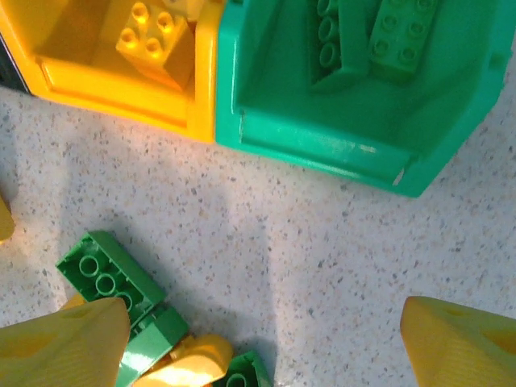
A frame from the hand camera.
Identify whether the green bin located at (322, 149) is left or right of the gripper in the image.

right

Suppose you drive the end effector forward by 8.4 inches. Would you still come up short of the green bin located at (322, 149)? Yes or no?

no

